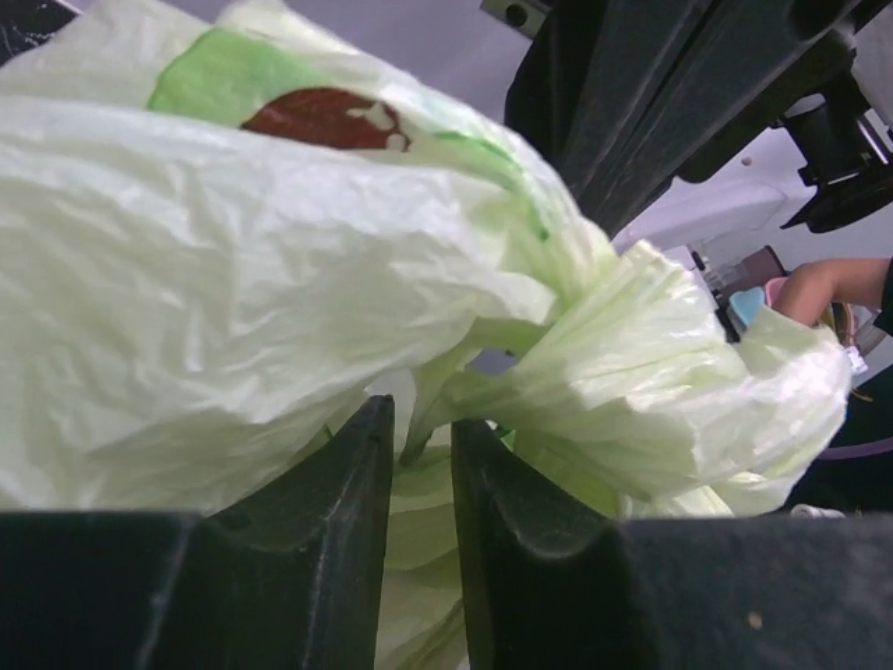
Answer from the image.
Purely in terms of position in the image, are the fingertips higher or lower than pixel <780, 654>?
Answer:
higher
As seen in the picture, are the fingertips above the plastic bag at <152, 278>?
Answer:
no
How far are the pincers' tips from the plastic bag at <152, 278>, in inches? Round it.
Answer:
3
